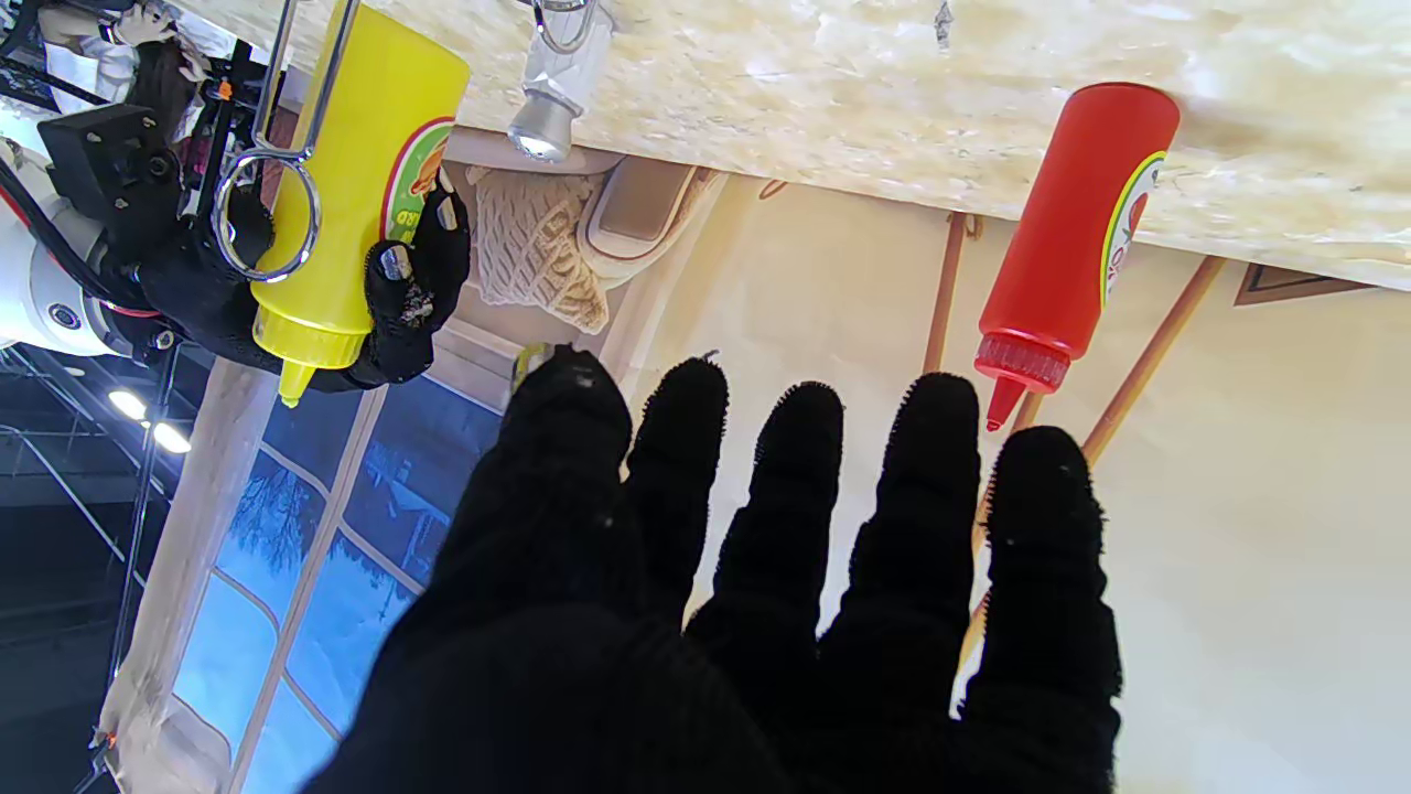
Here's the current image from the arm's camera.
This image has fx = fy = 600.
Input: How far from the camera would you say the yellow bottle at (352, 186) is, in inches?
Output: 8.6in
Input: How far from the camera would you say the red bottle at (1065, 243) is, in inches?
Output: 10.4in
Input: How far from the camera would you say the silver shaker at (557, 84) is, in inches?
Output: 13.3in
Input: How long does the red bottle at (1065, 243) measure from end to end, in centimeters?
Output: 15.8cm
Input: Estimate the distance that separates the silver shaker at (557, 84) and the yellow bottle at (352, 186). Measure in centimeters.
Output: 16.5cm
